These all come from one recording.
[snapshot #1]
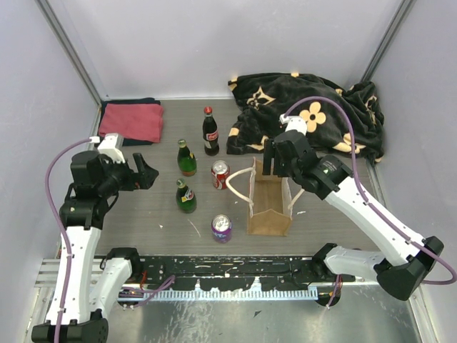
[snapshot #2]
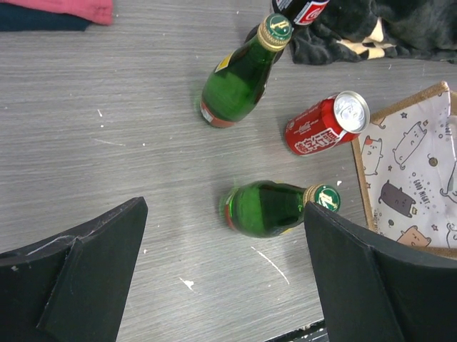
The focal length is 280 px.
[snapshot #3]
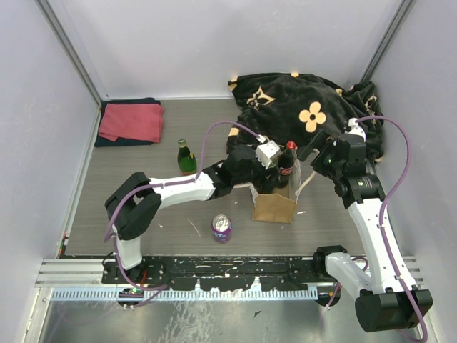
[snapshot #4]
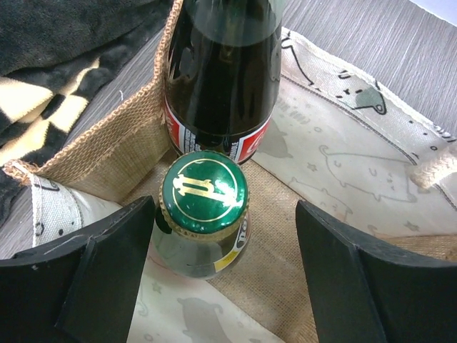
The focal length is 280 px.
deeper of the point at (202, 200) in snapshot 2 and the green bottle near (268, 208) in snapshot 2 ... point at (202, 200) in snapshot 2
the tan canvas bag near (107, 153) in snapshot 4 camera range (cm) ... 15
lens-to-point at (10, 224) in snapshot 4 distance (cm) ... 24
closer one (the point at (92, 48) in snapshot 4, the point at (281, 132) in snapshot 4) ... point at (281, 132) in snapshot 4
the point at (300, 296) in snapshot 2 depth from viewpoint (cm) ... 40
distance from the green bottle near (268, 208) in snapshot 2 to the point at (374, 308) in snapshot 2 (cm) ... 20
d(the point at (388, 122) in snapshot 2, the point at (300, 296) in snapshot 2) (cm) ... 29
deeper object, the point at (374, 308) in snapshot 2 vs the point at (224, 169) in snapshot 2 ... point at (224, 169) in snapshot 2
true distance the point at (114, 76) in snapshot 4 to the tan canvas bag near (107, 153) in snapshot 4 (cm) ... 17
